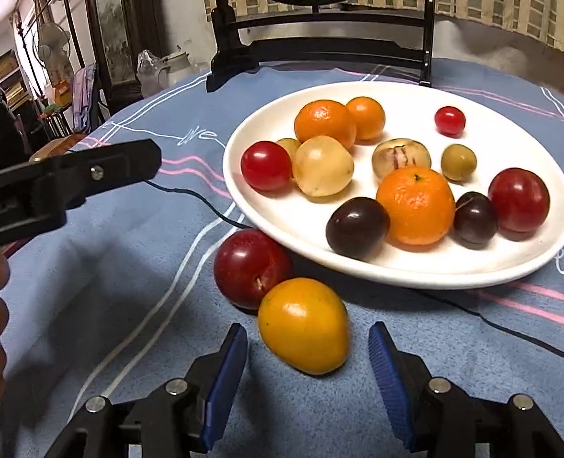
I'm trying to figure out if the red plum located at <249, 268> or the yellow-orange fruit located at <304, 326> is closer to the camera. Which?
=> The yellow-orange fruit, it seems.
I'd like the distance from the camera to the white oval plate located at <410, 273>.
=> It's roughly 0.103 m from the lens.
Which is closer to the camera if you compare the spot at pixel <348, 167> and the spot at pixel <227, 411>?
=> The spot at pixel <227, 411>, by the look of it.
For this image, determine the depth of the spot at pixel <162, 237>.
=> It's roughly 0.196 m from the lens.
depth check: the spot at pixel <282, 52> vs the spot at pixel <409, 444>, which is farther
=> Probably the spot at pixel <282, 52>.
